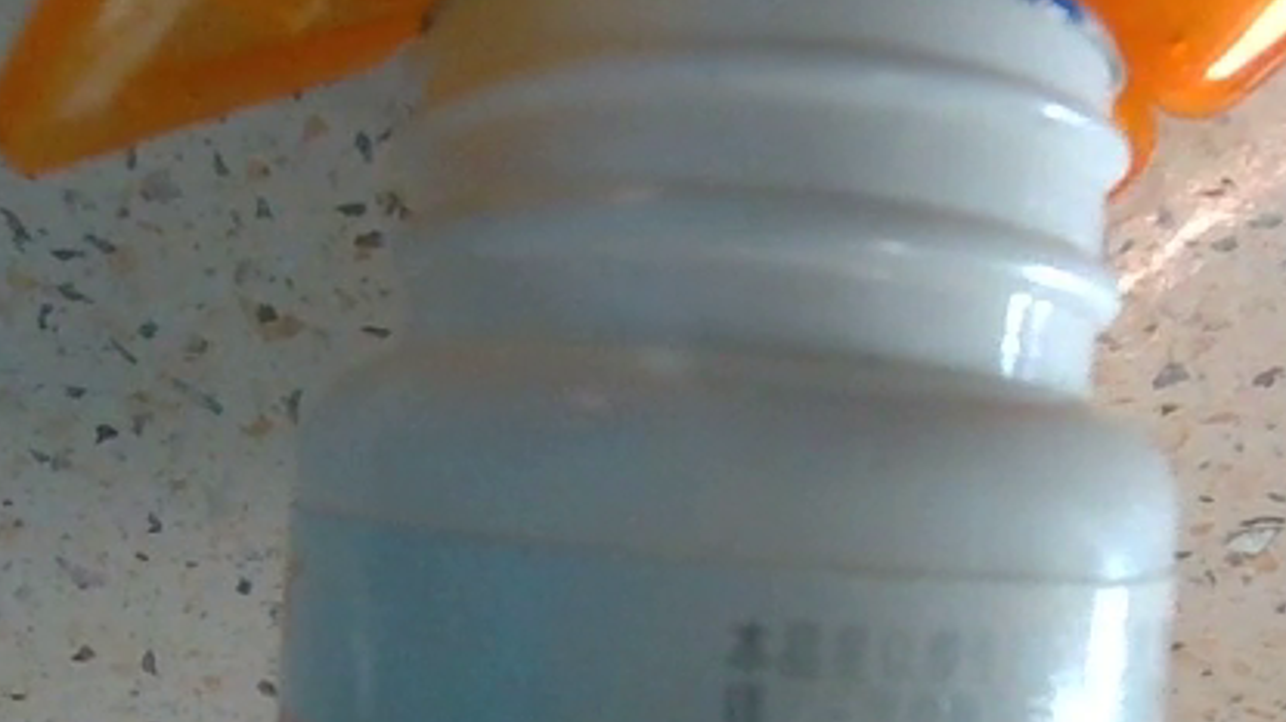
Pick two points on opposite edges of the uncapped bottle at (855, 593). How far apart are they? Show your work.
Actual size ≈ 4.1 cm
Edges: (289, 556), (1171, 614)
Apparent size = √((1171 - 289)² + (614 - 556)²) = 884 px
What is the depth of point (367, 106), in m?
0.100
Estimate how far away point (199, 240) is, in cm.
10.8
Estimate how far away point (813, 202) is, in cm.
4.8
